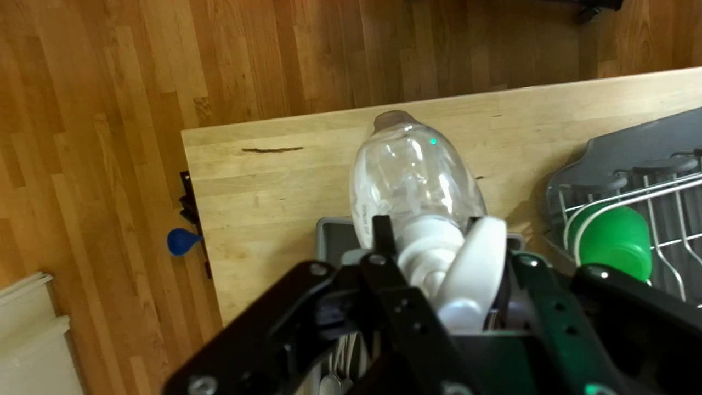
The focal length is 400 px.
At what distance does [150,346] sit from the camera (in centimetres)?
167.2

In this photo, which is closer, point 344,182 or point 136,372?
point 344,182

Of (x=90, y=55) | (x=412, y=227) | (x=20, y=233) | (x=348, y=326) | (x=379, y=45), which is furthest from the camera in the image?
(x=20, y=233)

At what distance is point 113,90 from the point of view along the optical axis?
1.460m

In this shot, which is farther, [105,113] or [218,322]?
[218,322]

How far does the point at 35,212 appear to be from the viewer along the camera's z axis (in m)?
1.591

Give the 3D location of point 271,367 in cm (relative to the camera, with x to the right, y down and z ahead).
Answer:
(-1.7, 3.6, 8.5)

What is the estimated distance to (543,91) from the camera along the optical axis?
1.593 ft

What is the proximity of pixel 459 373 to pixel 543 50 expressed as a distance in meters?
1.487

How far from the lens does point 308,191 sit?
536mm

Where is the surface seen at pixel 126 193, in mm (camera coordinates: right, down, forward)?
(-870, -19, 1538)

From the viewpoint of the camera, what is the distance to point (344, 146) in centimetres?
51.9

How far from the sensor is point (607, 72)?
1.336 meters

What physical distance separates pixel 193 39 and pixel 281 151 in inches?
43.25

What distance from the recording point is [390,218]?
0.160m

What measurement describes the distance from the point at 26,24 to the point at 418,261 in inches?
73.51

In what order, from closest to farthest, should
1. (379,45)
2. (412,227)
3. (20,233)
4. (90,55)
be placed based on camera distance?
(412,227)
(379,45)
(90,55)
(20,233)

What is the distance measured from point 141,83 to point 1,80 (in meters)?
0.535

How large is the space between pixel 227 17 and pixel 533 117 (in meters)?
1.204

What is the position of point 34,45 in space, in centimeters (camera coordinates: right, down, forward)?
(-114.9, -55.2, 144.8)

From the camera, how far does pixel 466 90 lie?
1371 millimetres

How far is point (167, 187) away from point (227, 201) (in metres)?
1.106
